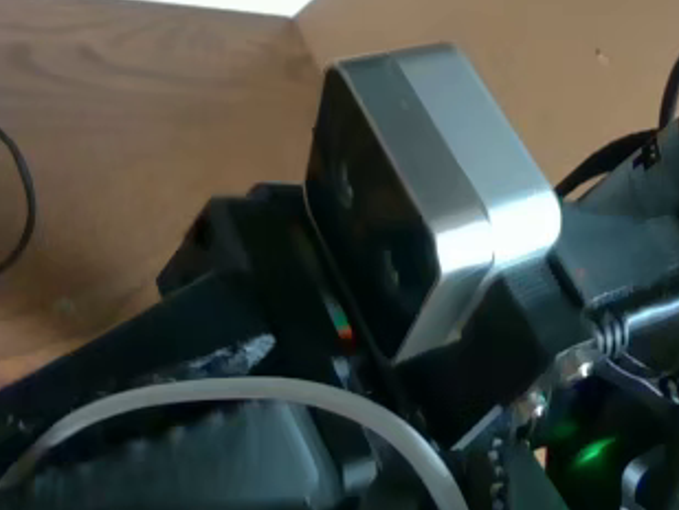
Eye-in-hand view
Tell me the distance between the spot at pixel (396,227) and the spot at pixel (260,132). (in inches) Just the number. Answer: 31.4
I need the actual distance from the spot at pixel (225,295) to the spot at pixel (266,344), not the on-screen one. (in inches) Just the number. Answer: 0.5
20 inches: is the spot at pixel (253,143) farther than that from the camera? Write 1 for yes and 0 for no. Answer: 1
